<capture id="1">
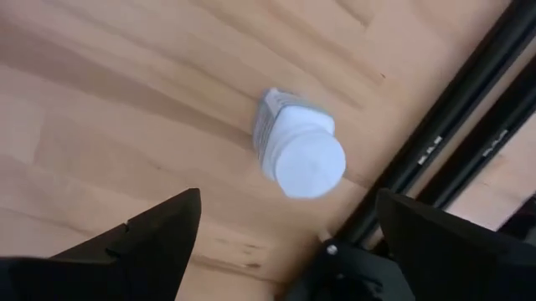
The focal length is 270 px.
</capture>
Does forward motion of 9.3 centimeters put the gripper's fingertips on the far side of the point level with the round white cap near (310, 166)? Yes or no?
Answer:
Yes.
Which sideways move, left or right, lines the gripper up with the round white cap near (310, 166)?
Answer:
Right.
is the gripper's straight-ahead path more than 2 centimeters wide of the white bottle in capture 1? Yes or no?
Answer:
No.
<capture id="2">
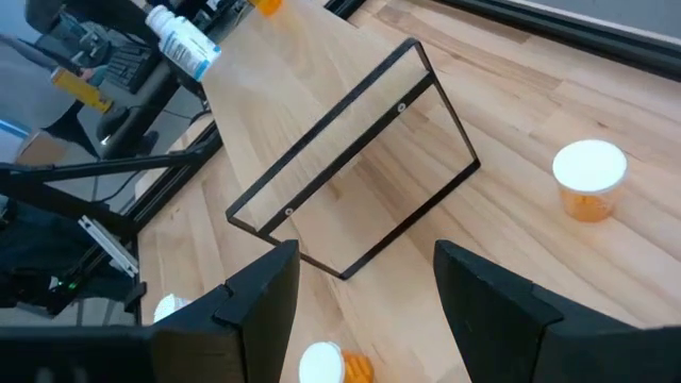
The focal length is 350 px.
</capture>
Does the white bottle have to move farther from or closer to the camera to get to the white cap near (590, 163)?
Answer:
Closer.
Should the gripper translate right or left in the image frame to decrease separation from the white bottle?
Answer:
Left.
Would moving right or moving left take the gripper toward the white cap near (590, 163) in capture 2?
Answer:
Right.
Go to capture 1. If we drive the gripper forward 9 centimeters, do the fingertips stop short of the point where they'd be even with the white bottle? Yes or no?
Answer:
No.
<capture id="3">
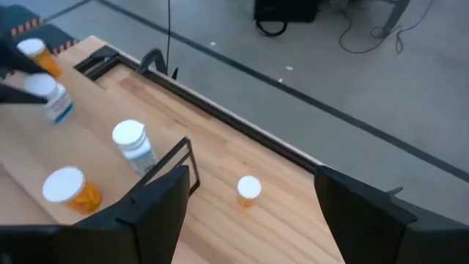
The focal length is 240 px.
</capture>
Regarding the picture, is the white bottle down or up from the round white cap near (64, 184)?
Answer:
Up.
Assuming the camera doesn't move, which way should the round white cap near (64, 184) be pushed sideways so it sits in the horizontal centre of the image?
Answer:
Right.
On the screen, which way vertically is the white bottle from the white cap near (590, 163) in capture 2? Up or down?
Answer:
Up.
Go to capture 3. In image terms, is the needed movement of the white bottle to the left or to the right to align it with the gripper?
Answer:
Right.
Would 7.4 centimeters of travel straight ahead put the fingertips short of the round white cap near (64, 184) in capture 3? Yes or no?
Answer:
Yes.
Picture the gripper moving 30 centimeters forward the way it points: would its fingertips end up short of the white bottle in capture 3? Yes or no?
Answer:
No.
